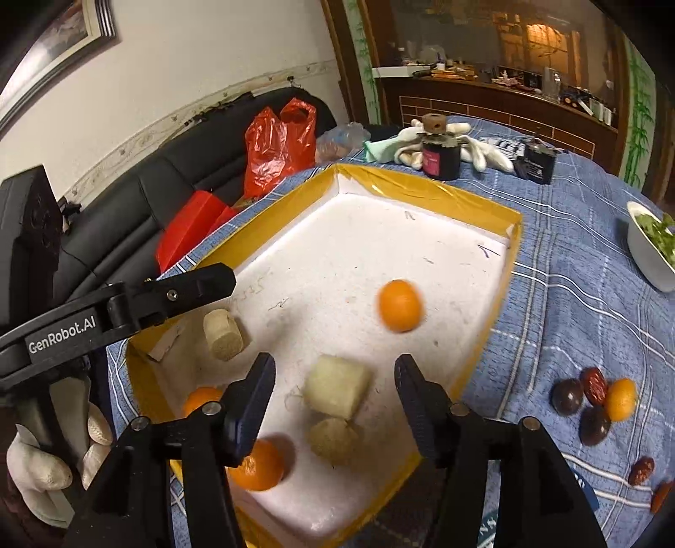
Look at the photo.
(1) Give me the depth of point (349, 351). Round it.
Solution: It's roughly 18 cm from the lens.
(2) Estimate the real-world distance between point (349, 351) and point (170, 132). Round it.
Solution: It's about 132 cm.
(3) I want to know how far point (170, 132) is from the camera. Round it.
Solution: Roughly 88 cm.
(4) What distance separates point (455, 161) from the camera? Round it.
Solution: Around 30 cm.
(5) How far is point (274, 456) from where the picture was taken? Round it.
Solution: Its depth is about 12 cm.
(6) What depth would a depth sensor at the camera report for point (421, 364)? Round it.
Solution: I'd say 17 cm.
